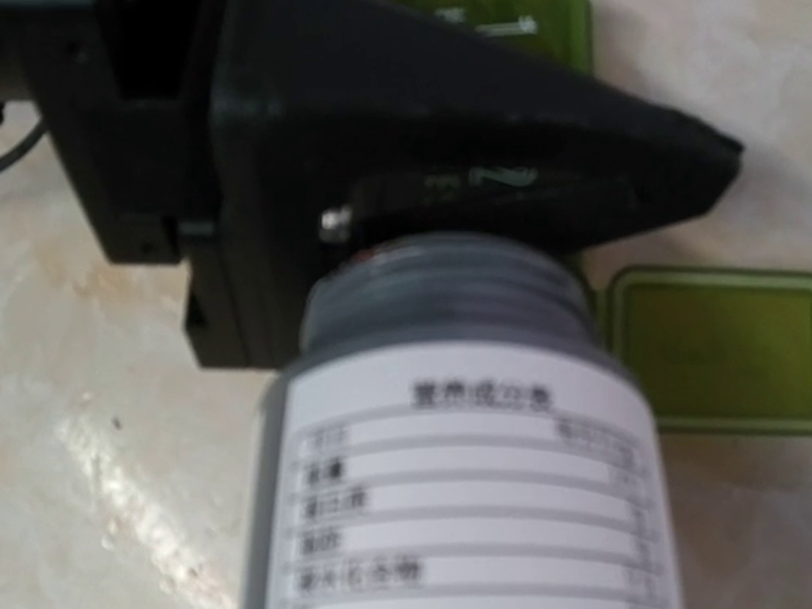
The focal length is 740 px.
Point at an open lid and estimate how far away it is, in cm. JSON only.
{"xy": [724, 349], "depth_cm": 12.1}
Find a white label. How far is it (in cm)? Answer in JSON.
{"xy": [465, 544], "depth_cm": 6.2}
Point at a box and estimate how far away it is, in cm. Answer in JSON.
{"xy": [537, 18], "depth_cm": 13.4}
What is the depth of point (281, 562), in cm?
6.6
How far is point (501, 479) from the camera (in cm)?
6.6
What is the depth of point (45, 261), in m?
0.169
